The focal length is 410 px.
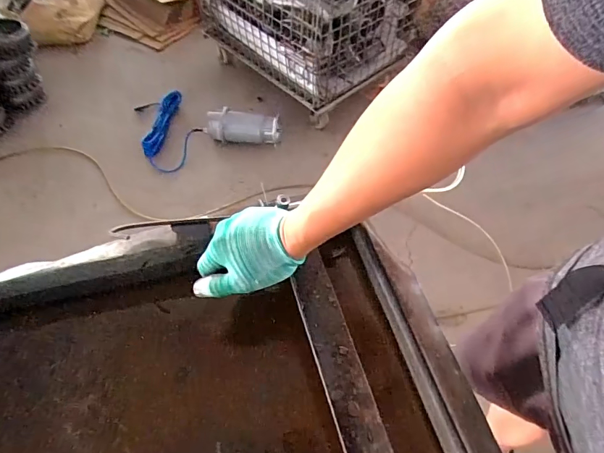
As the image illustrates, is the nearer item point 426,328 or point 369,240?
point 426,328

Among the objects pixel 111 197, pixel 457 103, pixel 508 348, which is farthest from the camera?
pixel 111 197

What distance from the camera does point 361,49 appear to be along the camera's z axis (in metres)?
1.725

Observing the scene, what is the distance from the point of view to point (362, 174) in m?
0.342

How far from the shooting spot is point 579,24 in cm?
20.4

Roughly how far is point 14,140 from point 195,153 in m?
0.840

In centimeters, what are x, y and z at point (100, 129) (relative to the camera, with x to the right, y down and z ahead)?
(-92.3, -44.6, 185.8)

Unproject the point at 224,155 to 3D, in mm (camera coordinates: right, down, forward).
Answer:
(-332, -301, 1730)

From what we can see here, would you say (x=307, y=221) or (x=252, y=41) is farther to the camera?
(x=252, y=41)

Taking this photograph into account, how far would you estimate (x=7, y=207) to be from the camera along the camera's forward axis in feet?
4.854

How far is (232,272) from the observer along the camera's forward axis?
1.449ft

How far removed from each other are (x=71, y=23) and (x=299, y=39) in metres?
1.554

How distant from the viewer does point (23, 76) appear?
181.5cm

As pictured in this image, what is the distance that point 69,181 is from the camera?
63.65 inches

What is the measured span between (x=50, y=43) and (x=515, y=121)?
2670 millimetres

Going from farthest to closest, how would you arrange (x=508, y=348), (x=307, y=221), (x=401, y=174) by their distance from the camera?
1. (x=508, y=348)
2. (x=307, y=221)
3. (x=401, y=174)

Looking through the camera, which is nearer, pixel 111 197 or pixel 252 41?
pixel 111 197

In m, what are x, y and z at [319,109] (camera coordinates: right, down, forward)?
(0.074, -0.510, 1.770)

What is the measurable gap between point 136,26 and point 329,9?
1484mm

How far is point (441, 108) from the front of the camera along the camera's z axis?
281mm

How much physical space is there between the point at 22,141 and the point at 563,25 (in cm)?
214.3

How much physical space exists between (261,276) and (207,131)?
1.458 metres

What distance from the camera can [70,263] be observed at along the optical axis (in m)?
0.527
